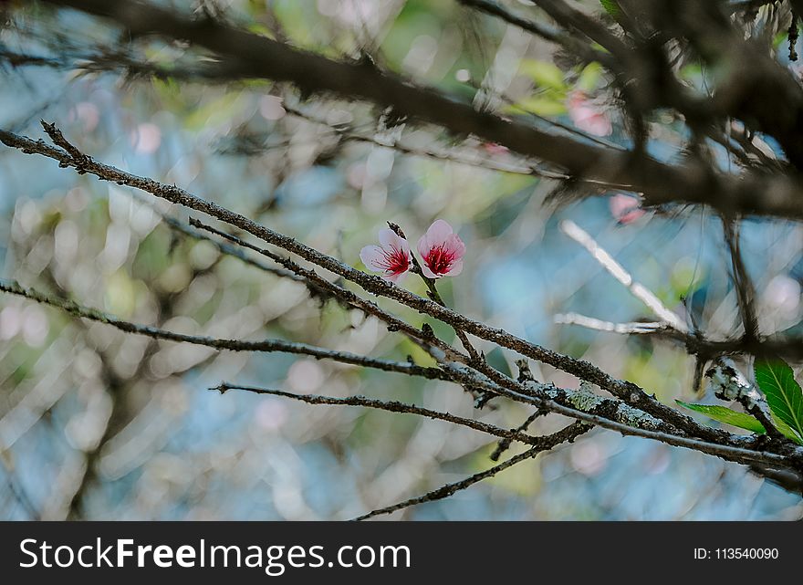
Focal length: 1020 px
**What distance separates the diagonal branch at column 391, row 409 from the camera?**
45.1 cm

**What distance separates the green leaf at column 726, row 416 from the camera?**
47.7 cm

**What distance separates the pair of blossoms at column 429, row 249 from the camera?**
53.7 cm

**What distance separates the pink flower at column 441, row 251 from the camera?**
54.0 cm

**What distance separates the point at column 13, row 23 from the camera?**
71.7 cm

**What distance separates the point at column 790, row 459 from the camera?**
42.3 cm

